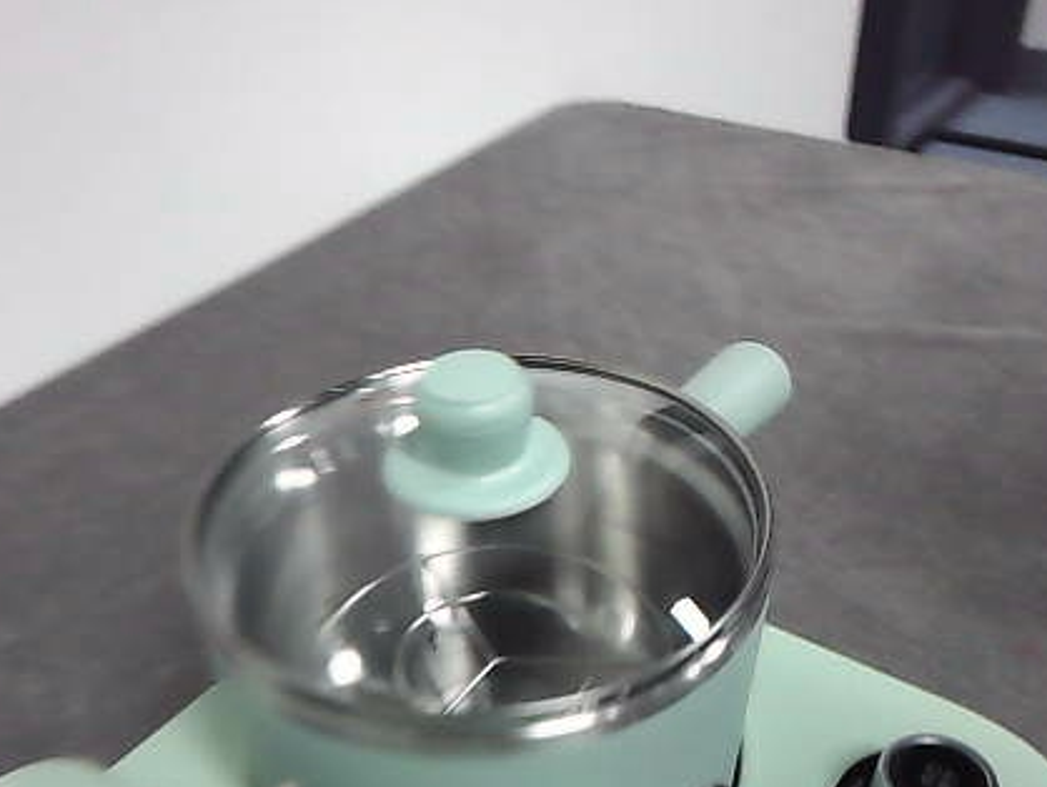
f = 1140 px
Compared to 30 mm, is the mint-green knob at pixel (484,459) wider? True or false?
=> true
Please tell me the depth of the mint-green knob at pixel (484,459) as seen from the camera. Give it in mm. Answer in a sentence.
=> Judging by eye, the mint-green knob at pixel (484,459) is 287 mm from the camera.
